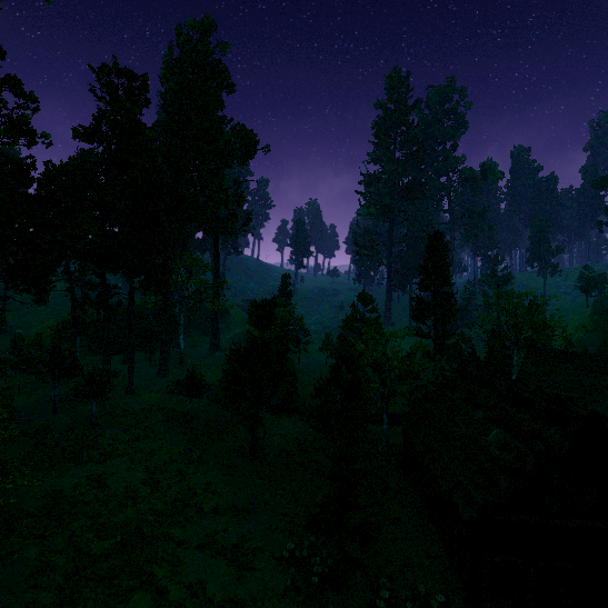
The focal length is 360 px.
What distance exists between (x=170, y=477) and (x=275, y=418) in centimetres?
1559

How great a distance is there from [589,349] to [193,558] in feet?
229

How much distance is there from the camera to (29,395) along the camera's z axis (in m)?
37.0

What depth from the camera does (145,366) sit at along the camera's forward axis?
164ft

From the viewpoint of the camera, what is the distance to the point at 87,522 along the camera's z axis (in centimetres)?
1750

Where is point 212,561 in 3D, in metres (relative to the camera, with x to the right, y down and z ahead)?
(-4.17, 11.60, 16.44)

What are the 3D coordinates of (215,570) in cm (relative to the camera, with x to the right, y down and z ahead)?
(-395, 1162, 1595)

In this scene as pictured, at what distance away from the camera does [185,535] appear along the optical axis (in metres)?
18.0

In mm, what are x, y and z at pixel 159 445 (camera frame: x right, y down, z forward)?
(-10974, 10600, 26835)

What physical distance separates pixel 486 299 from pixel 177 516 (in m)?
39.6

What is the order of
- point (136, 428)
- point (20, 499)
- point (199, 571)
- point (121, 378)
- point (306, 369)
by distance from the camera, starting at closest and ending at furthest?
point (199, 571) < point (20, 499) < point (136, 428) < point (121, 378) < point (306, 369)

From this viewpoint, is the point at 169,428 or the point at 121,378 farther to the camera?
the point at 121,378

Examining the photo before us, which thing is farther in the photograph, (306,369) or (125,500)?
(306,369)

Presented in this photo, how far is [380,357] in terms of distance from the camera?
28.2 metres

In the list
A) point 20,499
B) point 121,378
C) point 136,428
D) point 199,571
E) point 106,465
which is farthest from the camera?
point 121,378

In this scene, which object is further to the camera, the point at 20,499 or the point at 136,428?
the point at 136,428

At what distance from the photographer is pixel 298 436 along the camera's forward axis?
106 ft

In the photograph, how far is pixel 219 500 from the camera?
68.7ft

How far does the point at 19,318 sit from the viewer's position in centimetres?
6443

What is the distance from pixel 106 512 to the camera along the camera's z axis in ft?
59.9

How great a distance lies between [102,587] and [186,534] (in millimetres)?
4221

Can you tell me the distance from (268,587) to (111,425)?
21.2m

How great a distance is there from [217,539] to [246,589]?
331cm
